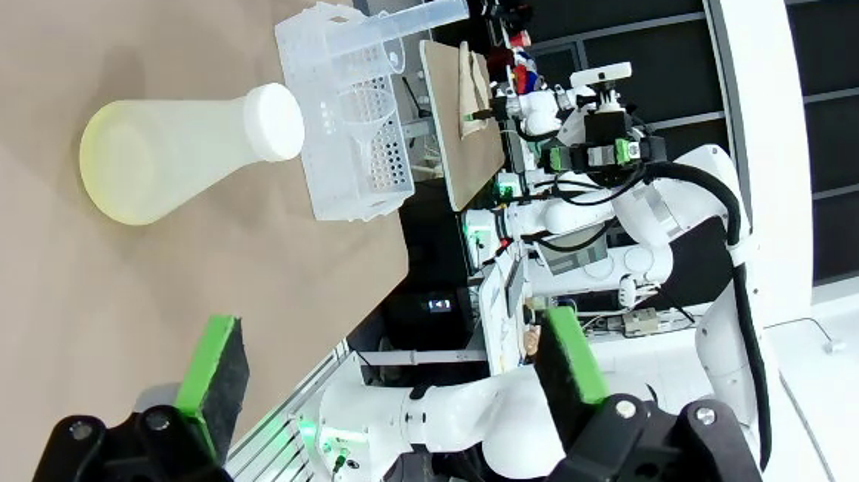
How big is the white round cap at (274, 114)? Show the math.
Real size ≈ 5.1 cm
Opposite edges: (274, 83), (274, 160)
Size in pixels = 160 − 83 = 77 px
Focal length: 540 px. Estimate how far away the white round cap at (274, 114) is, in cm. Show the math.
Depth = focal length × real size / size in pixels = 540 × 5.1 / 77 = 35.8 cm
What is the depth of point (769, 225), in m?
3.842
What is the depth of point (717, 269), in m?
4.322
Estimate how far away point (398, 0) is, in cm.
417.6
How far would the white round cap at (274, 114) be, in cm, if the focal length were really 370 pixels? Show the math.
Depth = focal length × real size / size in pixels = 370 × 5.1 / 77 = 24.5 cm
